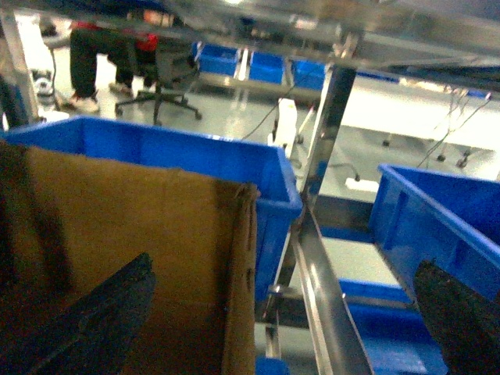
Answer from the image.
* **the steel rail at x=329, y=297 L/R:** Right
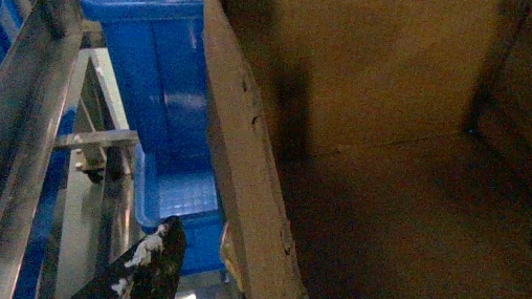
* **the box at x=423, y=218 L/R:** Right
